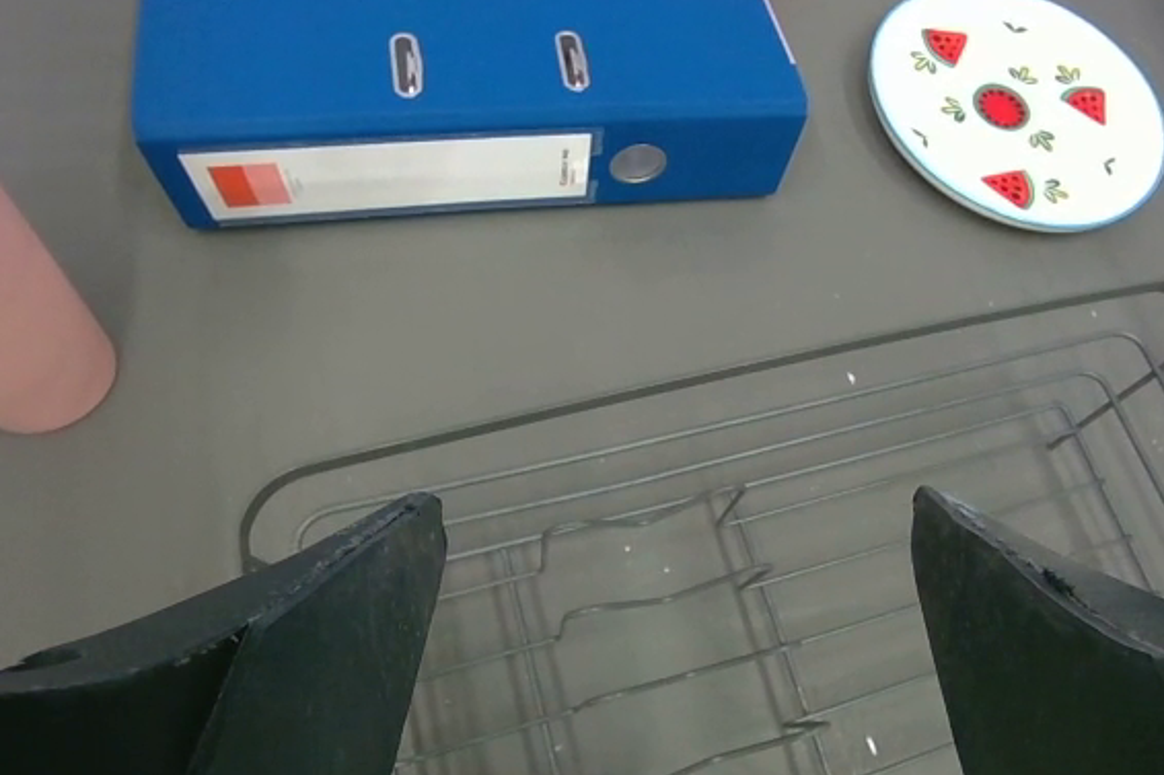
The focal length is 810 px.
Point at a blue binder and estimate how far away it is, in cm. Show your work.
Position in the image: (344, 64)
Edges: (136, 69), (796, 69)
Apparent size = 796 - 136 = 660 px
Real size ≈ 31.4 cm
Depth = focal length * real size / apparent size = 810 * 31.4 / 660 = 38.5 cm
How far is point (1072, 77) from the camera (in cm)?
55.0
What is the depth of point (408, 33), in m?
0.39
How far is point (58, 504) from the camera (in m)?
0.35
